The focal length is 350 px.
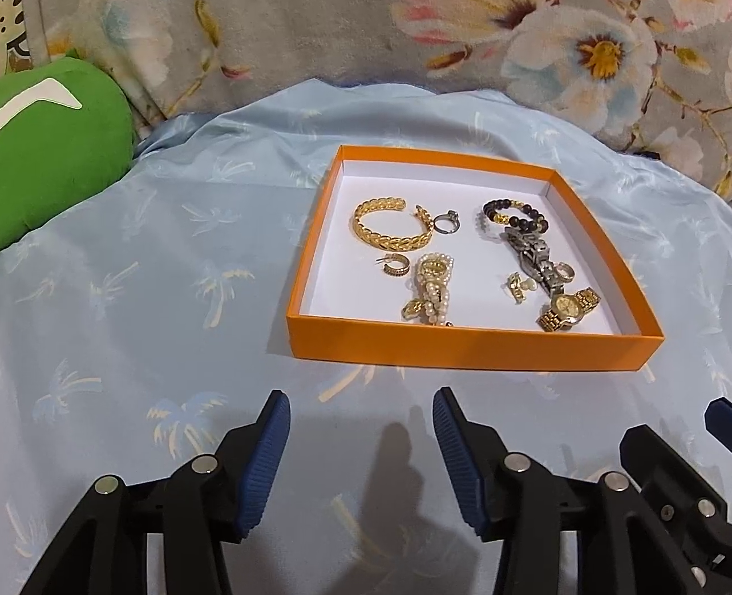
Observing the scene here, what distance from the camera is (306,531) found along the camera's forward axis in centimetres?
10.7

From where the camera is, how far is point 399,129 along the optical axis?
0.33 m

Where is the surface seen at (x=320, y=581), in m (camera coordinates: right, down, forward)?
(-0.016, 0.099, 0.093)

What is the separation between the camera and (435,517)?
0.11 m

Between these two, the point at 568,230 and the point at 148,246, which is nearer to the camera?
the point at 148,246

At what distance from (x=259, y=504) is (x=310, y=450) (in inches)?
2.38

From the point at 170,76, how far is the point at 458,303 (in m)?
0.45

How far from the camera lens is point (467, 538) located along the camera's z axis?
4.16 inches

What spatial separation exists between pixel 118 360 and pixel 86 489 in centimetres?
7.5

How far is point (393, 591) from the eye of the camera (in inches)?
3.57

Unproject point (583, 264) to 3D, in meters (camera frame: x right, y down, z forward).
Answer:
(0.168, -0.026, 0.233)

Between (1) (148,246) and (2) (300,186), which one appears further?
(2) (300,186)

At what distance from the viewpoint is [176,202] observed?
0.26 meters

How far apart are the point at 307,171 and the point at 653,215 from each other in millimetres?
370

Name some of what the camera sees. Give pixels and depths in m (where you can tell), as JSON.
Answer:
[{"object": "silver watch", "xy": [537, 259], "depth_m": 0.217}, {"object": "orange box", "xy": [474, 348], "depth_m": 0.153}, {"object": "pale blue palm-print cloth", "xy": [103, 334], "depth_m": 0.167}, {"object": "gold bangle", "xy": [388, 222]}, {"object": "grey floral blanket", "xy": [417, 8], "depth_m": 0.285}, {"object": "dark bead bracelet", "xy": [514, 217]}]

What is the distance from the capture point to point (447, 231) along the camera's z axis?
0.814 feet

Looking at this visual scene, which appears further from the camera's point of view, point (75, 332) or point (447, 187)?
point (447, 187)

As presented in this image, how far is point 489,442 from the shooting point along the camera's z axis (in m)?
0.08
